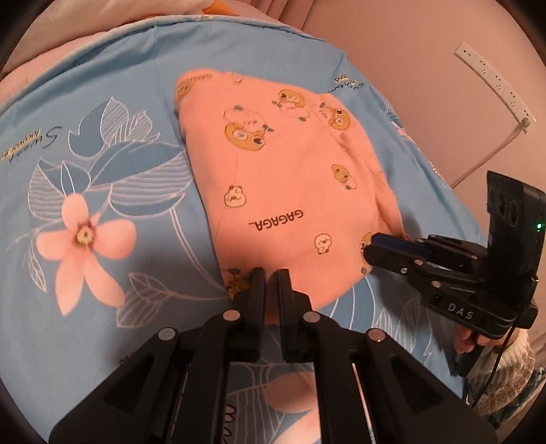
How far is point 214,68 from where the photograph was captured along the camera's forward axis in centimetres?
22.5

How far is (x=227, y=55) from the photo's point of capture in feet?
0.78

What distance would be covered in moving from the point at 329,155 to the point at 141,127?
17.3 cm

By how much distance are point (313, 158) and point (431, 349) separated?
0.705 feet

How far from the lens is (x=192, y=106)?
0.475ft

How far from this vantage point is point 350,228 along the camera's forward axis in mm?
150

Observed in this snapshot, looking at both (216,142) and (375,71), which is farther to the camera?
(375,71)

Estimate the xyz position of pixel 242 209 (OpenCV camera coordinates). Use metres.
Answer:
(-0.018, -0.008, 0.125)

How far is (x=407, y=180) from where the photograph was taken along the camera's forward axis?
0.26 meters

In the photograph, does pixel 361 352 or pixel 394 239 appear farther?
pixel 394 239

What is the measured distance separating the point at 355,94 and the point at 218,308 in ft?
1.41

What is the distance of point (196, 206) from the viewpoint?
132 millimetres

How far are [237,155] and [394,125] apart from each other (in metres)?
0.42

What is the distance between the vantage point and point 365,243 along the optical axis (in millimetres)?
154

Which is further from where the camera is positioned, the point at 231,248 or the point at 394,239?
the point at 394,239

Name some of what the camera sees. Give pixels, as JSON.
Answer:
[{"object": "blue bedsheet", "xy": [113, 85]}]

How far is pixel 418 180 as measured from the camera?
0.28 meters

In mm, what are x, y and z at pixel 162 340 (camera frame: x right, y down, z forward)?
(-41, 43, 61)
